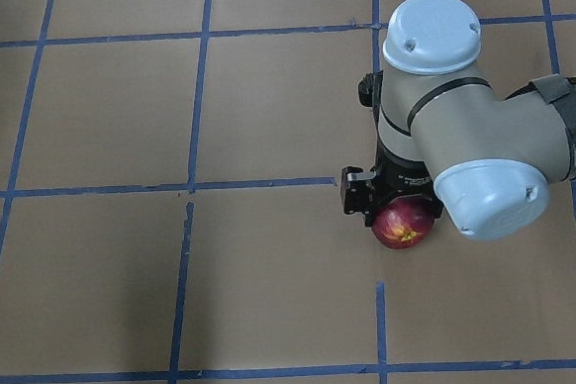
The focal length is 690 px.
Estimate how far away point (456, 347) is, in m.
0.792
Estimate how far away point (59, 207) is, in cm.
89.7
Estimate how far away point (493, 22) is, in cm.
97.7
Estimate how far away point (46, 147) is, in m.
0.937
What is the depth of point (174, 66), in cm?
98.0
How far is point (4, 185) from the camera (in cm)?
90.8
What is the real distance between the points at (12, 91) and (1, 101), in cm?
2.1
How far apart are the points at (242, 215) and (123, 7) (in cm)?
39.9
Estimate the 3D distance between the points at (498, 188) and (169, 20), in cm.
68.1
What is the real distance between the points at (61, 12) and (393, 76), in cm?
68.2
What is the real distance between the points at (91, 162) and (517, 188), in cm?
63.2
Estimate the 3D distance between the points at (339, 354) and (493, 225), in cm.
34.5
